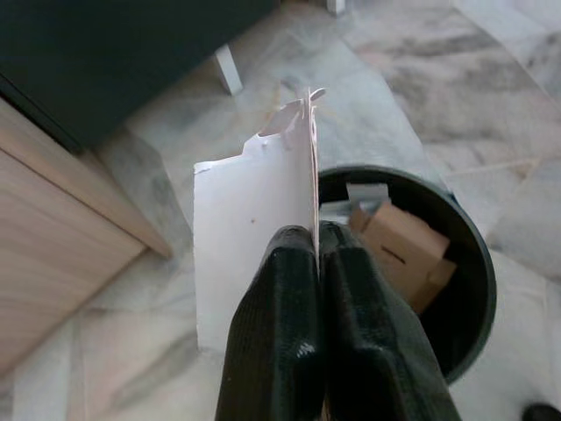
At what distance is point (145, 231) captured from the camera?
27.34 inches

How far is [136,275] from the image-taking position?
79.2 cm

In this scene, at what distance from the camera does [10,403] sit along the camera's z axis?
0.738m

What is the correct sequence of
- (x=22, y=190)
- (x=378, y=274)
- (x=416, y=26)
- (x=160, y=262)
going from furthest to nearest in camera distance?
1. (x=416, y=26)
2. (x=160, y=262)
3. (x=22, y=190)
4. (x=378, y=274)

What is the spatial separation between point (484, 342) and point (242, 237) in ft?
1.095

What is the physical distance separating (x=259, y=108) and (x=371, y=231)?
54.2cm

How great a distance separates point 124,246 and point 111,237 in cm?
6.0

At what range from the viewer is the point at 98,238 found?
1.892 feet

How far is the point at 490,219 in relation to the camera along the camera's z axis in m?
0.711

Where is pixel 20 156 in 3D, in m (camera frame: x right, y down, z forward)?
(-0.297, -0.061, 0.396)

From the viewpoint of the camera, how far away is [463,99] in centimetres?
85.6

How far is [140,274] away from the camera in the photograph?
790mm

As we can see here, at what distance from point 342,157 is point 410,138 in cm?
16.9

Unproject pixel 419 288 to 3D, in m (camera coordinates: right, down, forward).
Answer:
(0.191, 0.109, 0.482)

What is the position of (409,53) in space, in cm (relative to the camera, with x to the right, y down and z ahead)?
(34.3, -41.7, 92.7)

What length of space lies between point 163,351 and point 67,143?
1.463 feet

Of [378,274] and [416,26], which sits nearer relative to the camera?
[378,274]

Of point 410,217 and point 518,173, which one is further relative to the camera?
point 518,173

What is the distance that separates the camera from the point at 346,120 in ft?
2.852

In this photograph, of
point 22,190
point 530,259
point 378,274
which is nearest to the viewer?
point 378,274

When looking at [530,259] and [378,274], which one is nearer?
[378,274]

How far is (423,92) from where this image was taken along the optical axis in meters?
0.879

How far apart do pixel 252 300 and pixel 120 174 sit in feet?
3.010
